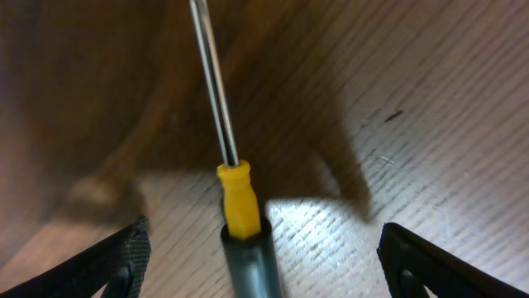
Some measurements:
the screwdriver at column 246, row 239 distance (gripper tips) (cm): 1
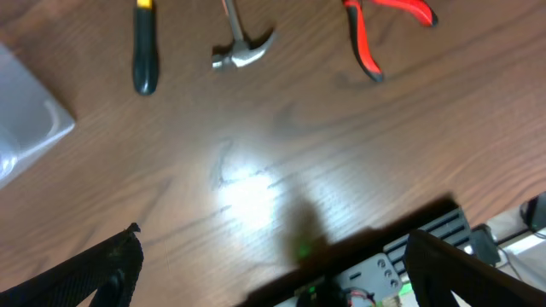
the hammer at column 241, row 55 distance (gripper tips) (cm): 21
